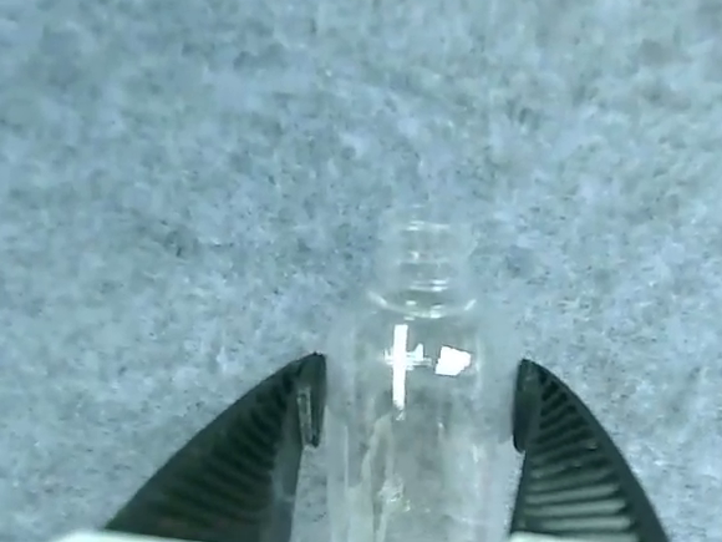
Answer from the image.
Question: What depth would a depth sensor at the camera report for the spot at pixel (47, 293)?
Answer: The depth at the spot at pixel (47, 293) is 0.135 meters.

Question: dist the spot at pixel (20, 77) to the spot at pixel (202, 279)?
Answer: The distance separating the spot at pixel (20, 77) and the spot at pixel (202, 279) is roughly 0.054 meters.

Question: Is the spot at pixel (270, 273) more distant from the camera than 0.06 meters?
Answer: yes

Question: Is the camera more than 0.3 meters away from the spot at pixel (457, 172)?
Answer: no

Question: Give the depth of the spot at pixel (202, 279) relative to the camera.
Answer: As far as I can tell, the spot at pixel (202, 279) is 0.131 meters from the camera.

Question: What's the depth to the spot at pixel (45, 305)?
Answer: The spot at pixel (45, 305) appears at a camera distance of 0.136 meters.

